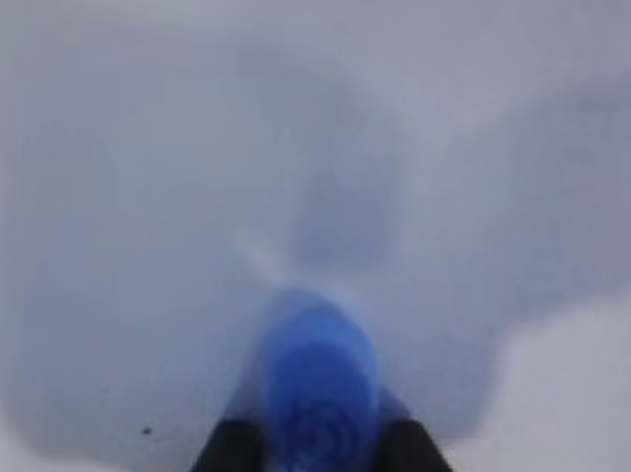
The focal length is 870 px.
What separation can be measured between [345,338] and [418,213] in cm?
1.8

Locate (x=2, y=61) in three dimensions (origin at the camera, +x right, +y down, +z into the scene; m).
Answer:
(-0.034, -0.019, 0.095)

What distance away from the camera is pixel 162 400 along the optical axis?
114mm

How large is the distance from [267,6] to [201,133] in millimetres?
16

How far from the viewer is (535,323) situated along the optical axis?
0.11 m

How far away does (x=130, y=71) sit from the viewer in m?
0.10

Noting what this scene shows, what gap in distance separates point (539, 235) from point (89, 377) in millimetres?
60

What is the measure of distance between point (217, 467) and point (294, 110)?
4.2 centimetres

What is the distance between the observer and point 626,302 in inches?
4.38

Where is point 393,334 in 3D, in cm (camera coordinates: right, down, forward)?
(1.0, 1.3, 11.2)

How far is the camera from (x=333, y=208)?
10.4cm

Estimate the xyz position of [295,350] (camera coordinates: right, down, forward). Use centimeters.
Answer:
(-0.2, 1.4, 10.8)

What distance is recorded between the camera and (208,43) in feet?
0.31

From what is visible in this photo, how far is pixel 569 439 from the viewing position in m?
0.12

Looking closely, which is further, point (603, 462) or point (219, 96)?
point (603, 462)

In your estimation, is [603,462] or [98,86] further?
[603,462]

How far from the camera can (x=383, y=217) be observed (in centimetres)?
10.5

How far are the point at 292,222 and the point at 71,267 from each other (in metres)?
0.03

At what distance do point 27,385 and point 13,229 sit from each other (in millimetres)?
22

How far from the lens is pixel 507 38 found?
0.316ft
